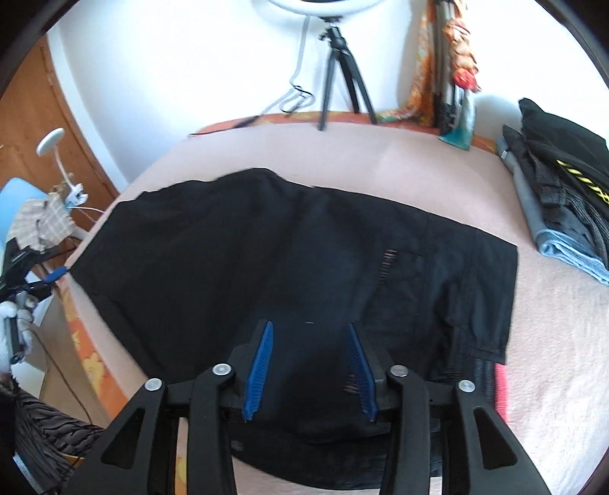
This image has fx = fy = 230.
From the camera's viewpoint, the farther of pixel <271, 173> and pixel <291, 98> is pixel <291, 98>.
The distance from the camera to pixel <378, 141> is 32.4 cm.
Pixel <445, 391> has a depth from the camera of 6.3 cm.
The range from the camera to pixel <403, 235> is 18.5 cm.
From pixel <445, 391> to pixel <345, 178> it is 25.9 cm.
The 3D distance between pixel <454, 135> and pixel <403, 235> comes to 27.6 cm.
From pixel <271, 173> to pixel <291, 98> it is 32.8 cm.
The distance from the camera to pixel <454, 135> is 29.4 cm.
